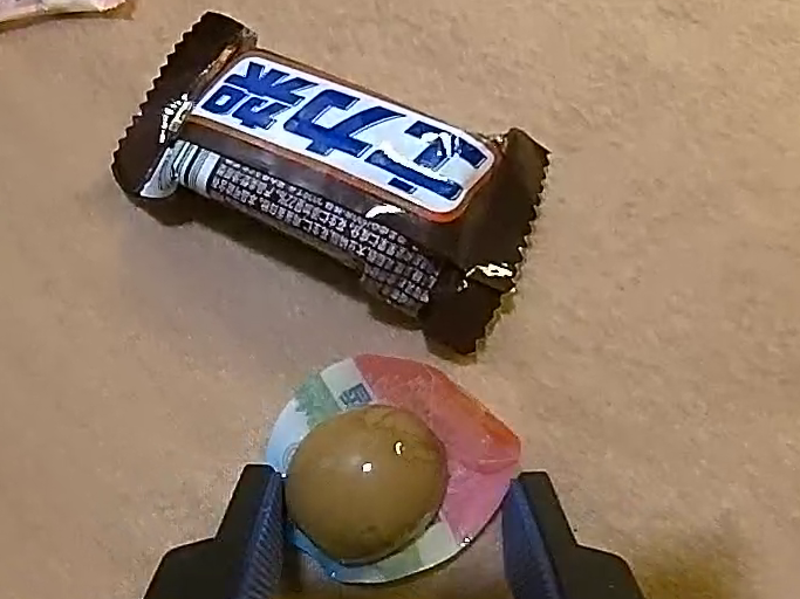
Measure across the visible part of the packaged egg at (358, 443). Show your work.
Actual span ≈ 4.1 cm
Opposite edges: (300, 385), (463, 547)
Span in pixels = √((463 - 300)² + (547 - 385)²) = 230 px
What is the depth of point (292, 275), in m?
0.135
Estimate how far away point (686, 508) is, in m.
0.118
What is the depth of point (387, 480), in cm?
11.4
